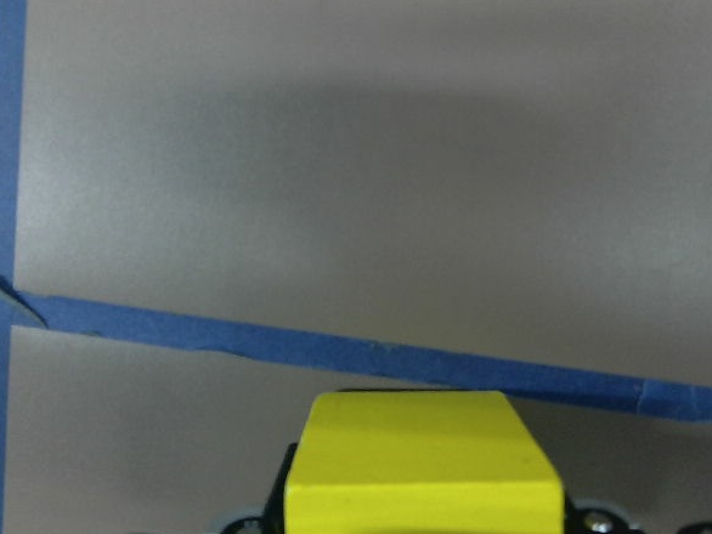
What's the distance to the spot at (616, 187) from the camera position?

Somewhere near 14.4 centimeters.

In three-dimensional space, how far apart are the spot at (327, 409) and the spot at (604, 361)?

~7.4 centimeters

How far off is the spot at (531, 192) from the spot at (299, 85)?

~6.7 centimeters

Please tell me the depth of the spot at (389, 296) as seen from the camera.

About 15.2 centimeters.

What depth does the camera see the spot at (327, 409) at?

13.8 centimeters or so.

For this image, determine the depth of the spot at (604, 361).

I'd say 14.8 centimeters.

Depth of the spot at (452, 284) from the viewer?

The spot at (452, 284) sits about 15.0 centimeters away.

